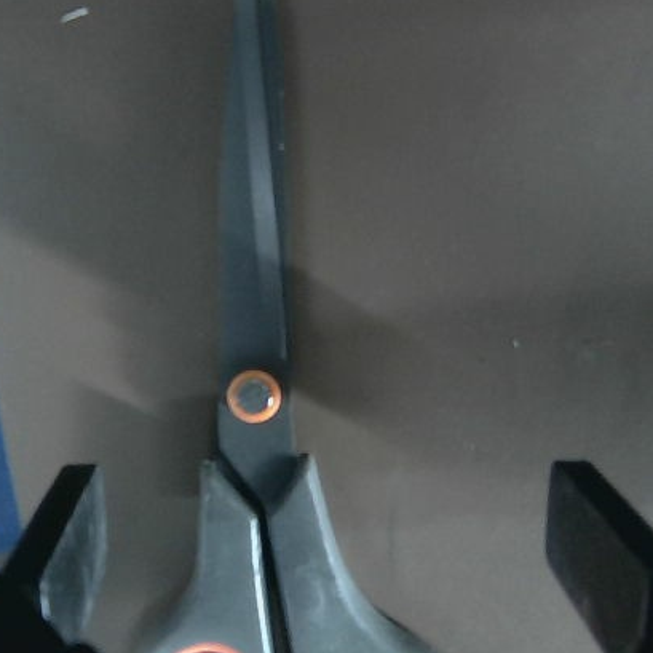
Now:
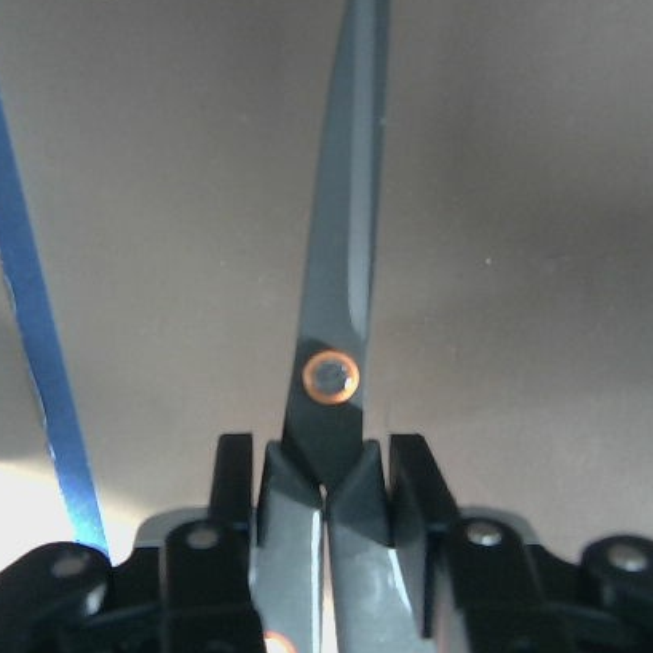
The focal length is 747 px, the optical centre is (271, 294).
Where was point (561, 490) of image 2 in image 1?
hidden
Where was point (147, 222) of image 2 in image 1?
[111, 285]
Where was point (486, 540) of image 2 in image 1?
on the gripper
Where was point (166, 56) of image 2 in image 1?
[140, 91]
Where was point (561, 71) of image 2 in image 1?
[604, 122]
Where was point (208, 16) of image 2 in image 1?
[191, 47]
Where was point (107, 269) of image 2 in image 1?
[62, 338]
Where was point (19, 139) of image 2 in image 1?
out of view
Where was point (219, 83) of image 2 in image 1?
[201, 125]
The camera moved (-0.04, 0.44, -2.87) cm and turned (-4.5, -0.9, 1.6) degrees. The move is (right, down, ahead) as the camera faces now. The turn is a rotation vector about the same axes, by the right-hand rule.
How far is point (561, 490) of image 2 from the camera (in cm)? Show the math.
In image 1: hidden, so can't triangulate
Estimated depth ≈ 19.2 cm
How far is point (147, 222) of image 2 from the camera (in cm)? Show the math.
In image 1: (111, 285)
Lens distortion: small
Corrected for the turn = (111, 285) rotated by (4.5, 0.9, -1.6) degrees = (122, 231)
Parallax in x = 122 - 147 = -25 px
Pixels from centre = 122 - 271 = -149 px
Depth = (focal length * move right - pixels from centre * move ahead) / parallax = (747 * (-0.04) - (-149) * (-2.87)) / (-25) = (-29.88 - 427.63) / (-25) = -457.51 / (-25) = 18.3 cm
